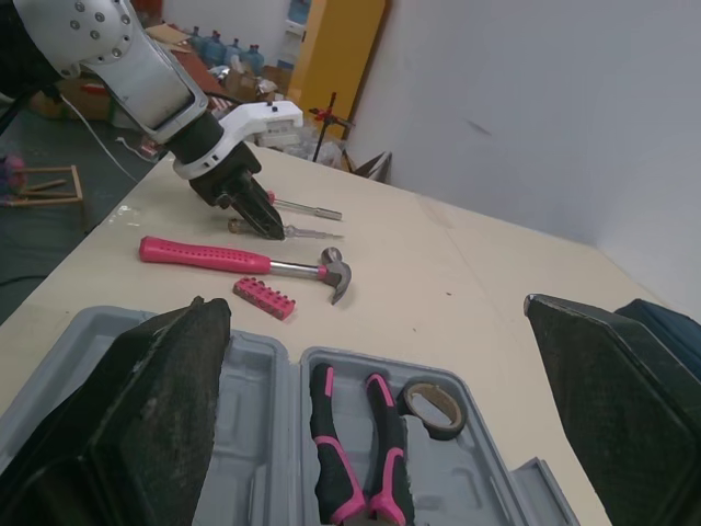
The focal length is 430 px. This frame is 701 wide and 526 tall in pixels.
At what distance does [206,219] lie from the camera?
418 millimetres

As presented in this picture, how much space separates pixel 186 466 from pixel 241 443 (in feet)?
0.504

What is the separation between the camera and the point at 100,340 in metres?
0.250

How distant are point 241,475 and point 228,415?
0.116 ft

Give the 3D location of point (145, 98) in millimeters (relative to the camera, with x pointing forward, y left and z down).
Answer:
(324, 153, -127)

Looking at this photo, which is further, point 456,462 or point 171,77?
point 171,77

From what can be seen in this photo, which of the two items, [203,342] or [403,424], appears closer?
[203,342]

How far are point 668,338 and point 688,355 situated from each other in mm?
22

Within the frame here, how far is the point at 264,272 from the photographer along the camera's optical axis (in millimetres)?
368

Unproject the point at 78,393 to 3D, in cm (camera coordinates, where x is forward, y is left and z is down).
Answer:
(6.0, 3.8, 1.8)

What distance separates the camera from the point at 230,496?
0.187 m

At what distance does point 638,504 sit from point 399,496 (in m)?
0.163

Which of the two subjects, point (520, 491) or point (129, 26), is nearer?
point (520, 491)

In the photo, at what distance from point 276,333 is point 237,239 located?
13.1 centimetres

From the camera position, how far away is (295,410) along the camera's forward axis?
9.25 inches

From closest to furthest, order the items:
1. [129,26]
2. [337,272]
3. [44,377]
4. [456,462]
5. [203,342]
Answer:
[203,342] < [44,377] < [456,462] < [129,26] < [337,272]

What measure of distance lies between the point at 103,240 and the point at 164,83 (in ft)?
0.425

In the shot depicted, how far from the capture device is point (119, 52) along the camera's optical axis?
0.985 ft

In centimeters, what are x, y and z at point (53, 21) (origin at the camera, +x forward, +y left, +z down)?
(27.3, 18.7, -15.6)

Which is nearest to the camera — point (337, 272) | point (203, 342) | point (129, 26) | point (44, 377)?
point (203, 342)

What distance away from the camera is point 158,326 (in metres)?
0.076

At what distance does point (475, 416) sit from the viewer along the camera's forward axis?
0.932 feet

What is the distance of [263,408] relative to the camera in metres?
0.236
